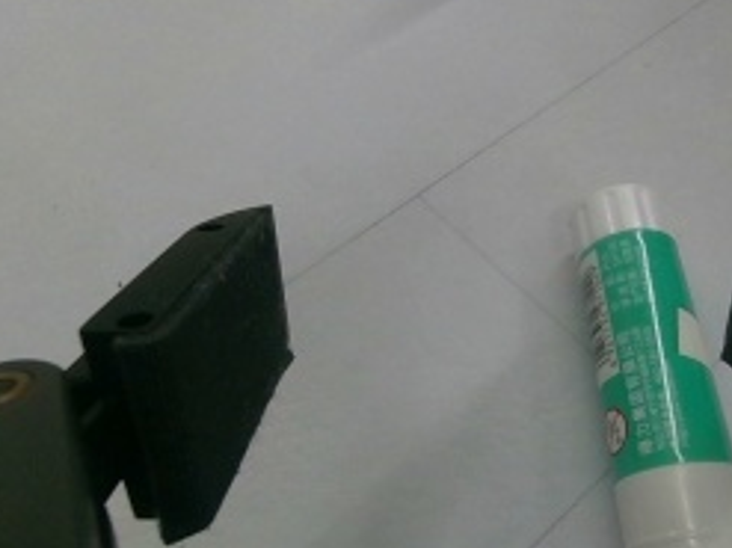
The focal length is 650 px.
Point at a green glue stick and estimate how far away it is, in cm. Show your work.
Pixel: (680, 496)
Endpoints: (602, 409), (713, 390)
Apparent span = sqrt((713 - 602)**2 + (409 - 390)**2) = 113 px
Real span ~ 2.3 cm
Depth = focal length * real span / apparent span = 650 * 2.3 / 113 = 13.2 cm
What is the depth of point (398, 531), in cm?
14.2
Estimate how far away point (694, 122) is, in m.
0.203
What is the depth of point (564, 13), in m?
0.231
